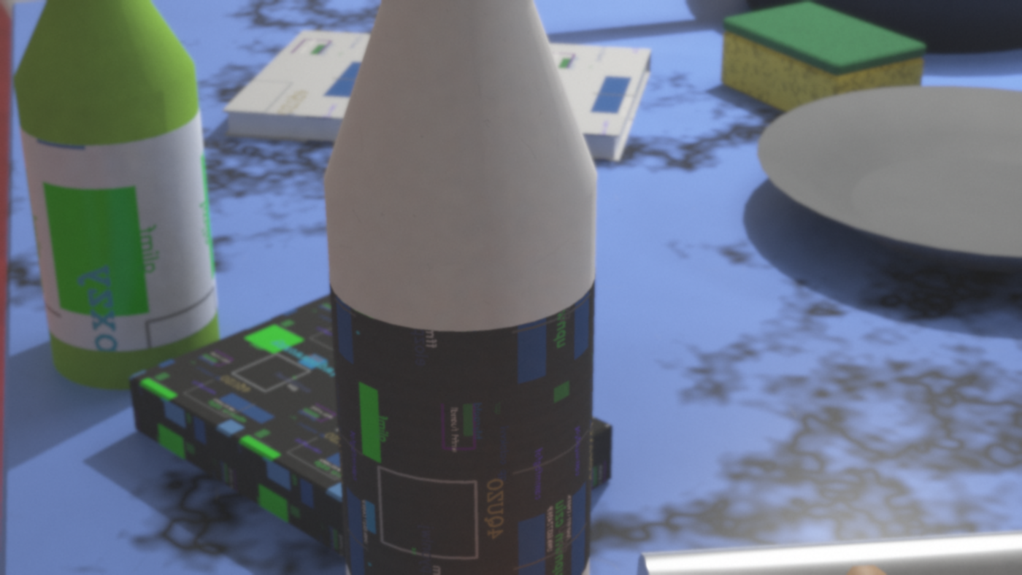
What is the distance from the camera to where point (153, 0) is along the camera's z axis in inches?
38.55

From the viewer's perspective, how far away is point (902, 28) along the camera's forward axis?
0.869 metres

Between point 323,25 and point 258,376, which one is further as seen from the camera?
point 323,25

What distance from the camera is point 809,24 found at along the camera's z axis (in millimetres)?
814

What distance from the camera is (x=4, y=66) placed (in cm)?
338.0

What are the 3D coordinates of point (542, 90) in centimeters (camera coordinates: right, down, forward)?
(0.6, -4.1, 34.4)

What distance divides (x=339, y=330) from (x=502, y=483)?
0.049m

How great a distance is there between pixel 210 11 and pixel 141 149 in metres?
0.450

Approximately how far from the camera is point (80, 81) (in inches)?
20.33

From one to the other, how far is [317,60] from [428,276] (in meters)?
0.510

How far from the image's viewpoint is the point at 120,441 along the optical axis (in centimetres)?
53.1

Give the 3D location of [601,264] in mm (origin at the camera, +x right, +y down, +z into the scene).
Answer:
(35, -9, 648)

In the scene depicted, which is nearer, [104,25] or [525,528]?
[525,528]

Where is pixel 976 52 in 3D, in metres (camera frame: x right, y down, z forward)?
(0.246, -0.124, 0.880)

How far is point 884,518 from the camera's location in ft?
1.607

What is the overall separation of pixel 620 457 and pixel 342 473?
0.151 m

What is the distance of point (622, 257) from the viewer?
0.654 metres

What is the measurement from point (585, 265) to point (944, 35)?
0.563 meters

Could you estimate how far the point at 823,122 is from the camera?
735mm

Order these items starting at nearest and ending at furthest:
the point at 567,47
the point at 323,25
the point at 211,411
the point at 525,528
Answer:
the point at 525,528 < the point at 211,411 < the point at 567,47 < the point at 323,25

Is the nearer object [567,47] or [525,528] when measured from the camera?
[525,528]

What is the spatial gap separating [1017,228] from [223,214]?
0.324m

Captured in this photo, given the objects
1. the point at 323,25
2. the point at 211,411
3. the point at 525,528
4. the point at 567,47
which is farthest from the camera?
the point at 323,25
